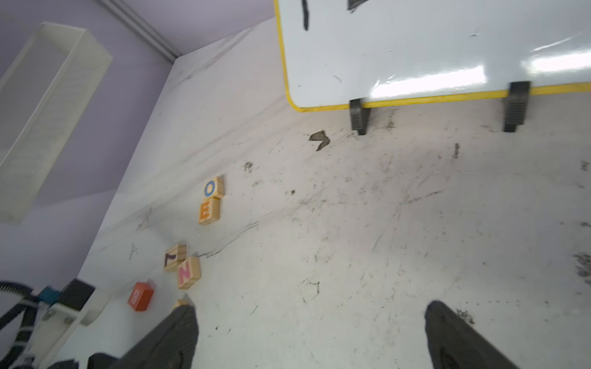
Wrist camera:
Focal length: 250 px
Out of pixel column 502, row 227 and pixel column 311, row 263, which is closer in? Format: JSON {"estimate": "pixel column 502, row 227"}
What depth does the camera see pixel column 568, row 320 at (cm)? Round it. Format: JSON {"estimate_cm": 16}
Depth-wise, pixel column 40, row 13 or pixel column 496, row 230: which comes first? Format: JSON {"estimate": "pixel column 496, row 230"}
what is distance of pixel column 177, row 197 to the camera
Report lengths in cm. Round it. Format: JSON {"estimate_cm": 45}
How far is pixel column 538, row 69 from me, looking through this camera (cm)? Round it. Format: JSON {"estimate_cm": 18}
Please compute the straight-line distance between pixel column 311, row 263 and pixel column 40, row 13. Report lengths in cm. Round it. Format: JSON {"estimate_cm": 71}
